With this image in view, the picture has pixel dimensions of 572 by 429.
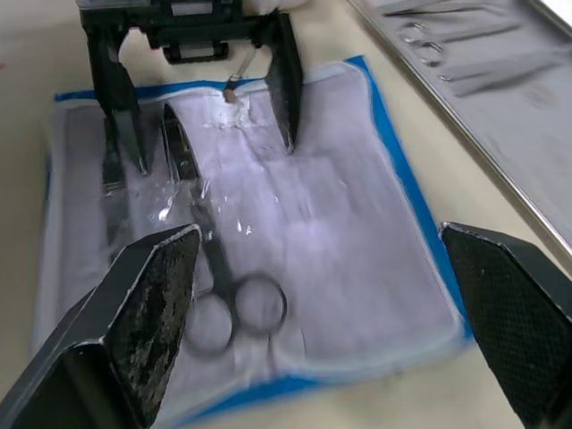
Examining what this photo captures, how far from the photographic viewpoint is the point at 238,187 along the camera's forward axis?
16.9 centimetres

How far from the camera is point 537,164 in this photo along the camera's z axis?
0.211m

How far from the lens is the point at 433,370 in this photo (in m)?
0.146

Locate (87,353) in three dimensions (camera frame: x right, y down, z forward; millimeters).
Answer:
(-31, 22, 54)

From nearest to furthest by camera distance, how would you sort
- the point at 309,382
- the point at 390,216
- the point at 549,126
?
the point at 309,382
the point at 390,216
the point at 549,126

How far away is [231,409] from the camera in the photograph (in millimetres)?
132

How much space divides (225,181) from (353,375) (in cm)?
10.3

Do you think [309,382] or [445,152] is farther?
[445,152]

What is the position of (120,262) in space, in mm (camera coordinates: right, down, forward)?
(-33, 10, 70)

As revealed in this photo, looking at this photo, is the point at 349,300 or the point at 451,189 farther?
the point at 451,189

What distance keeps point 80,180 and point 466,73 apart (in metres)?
0.247

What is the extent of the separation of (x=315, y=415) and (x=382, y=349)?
3.7cm

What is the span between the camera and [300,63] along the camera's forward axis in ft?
0.584

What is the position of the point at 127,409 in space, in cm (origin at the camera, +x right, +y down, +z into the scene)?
(-2.8, 3.4, 6.0)

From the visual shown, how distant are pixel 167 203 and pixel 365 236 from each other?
0.307 feet

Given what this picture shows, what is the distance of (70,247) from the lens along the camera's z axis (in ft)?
0.485

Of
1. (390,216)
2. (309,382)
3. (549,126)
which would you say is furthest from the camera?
(549,126)

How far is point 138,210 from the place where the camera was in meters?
0.159

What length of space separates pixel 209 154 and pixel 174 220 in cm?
3.9

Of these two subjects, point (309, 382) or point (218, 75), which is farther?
point (218, 75)

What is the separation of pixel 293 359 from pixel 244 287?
35 mm

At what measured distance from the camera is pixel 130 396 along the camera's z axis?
60mm

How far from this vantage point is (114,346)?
0.057 m
